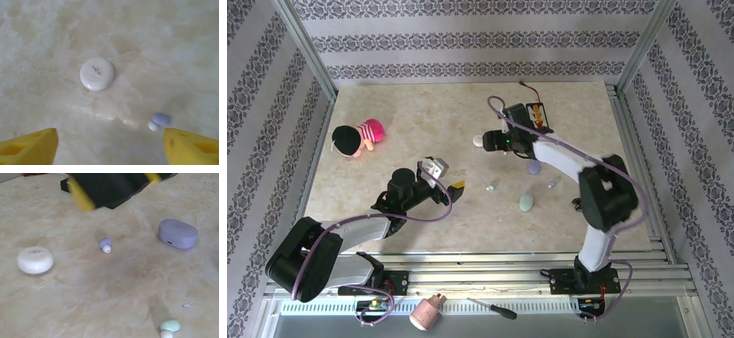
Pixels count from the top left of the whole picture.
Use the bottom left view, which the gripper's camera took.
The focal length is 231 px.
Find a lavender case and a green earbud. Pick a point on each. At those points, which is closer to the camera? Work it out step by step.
Lavender case: pixel (178, 233), depth ≈ 33.7 cm
Green earbud: pixel (168, 327), depth ≈ 23.7 cm
Comparison: 23.7 < 33.7
Answer: green earbud
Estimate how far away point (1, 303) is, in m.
0.28
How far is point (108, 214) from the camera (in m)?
0.43
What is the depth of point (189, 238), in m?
0.33
